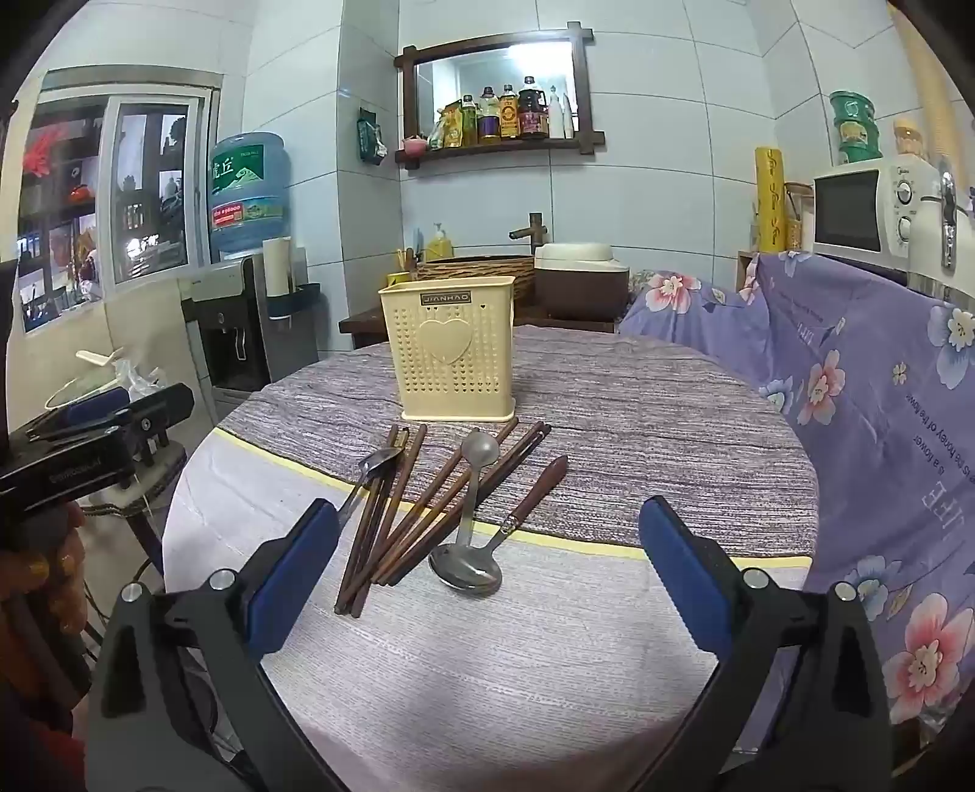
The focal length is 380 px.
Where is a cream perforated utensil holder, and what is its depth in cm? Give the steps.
Position in the image: (448, 331)
Opposite edges: (391, 349), (511, 349)
Apparent size = 511 - 391 = 120 px
Physical size ≈ 13.2 cm
Depth = focal length · physical size / apparent size = 380 · 13.2 / 120 = 41.8 cm
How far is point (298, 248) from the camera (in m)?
1.057
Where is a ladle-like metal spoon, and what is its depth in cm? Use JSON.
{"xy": [472, 570], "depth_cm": 20.5}
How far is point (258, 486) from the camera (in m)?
0.315
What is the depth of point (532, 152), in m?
1.131
